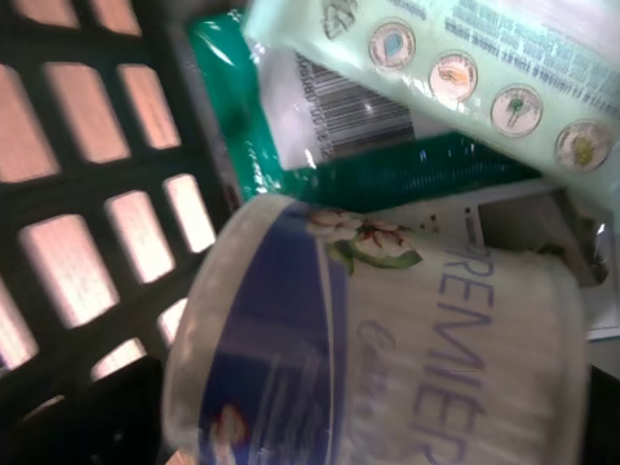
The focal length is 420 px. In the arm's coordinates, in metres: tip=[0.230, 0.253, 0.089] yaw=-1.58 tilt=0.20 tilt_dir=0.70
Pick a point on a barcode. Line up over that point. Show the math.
Barcode: at (367, 122)
Going straight down, the gripper lands at: (353, 381)
Gap right in the picture: about -0.004 m
Gap up in the picture: about 0.054 m
Picture right, in the arm's axes = (cos(yaw), sin(yaw)) = (cos(-1.58), sin(-1.58)) = (-0.009, -1.000)
Picture up, in the arm's axes = (-sin(yaw), cos(yaw)) = (1.000, -0.009)
Move = gap right * picture right + gap up * picture up = -0.004 * (-0.009, -1.000) + 0.054 * (1.000, -0.009) = (0.054, 0.004) m
Goal = tip + move = (0.230, 0.253) + (0.054, 0.004) = (0.284, 0.257) m
Distance to move = sqrt(0.054^2 + 0.004^2) = 0.054 m
Lined up before the move (within 0.02 m)? 0.054 >= 0.02, so no
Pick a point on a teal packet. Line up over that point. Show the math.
Teal packet: at (332, 147)
Going straight down, the gripper lands at: (353, 381)
Gap right in the picture: about -0.016 m
Gap up in the picture: about 0.046 m
Picture right, in the arm's axes = (cos(yaw), sin(yaw)) = (cos(-1.58), sin(-1.58)) = (-0.009, -1.000)
Picture up, in the arm's axes = (-sin(yaw), cos(yaw)) = (1.000, -0.009)
Move = gap right * picture right + gap up * picture up = -0.016 * (-0.009, -1.000) + 0.046 * (1.000, -0.009) = (0.046, 0.016) m
Goal = tip + move = (0.230, 0.253) + (0.046, 0.016) = (0.276, 0.269) m
Distance to move = sqrt(0.046^2 + 0.016^2) = 0.049 m
Lined up before the move (within 0.02 m)? 0.049 >= 0.02, so no
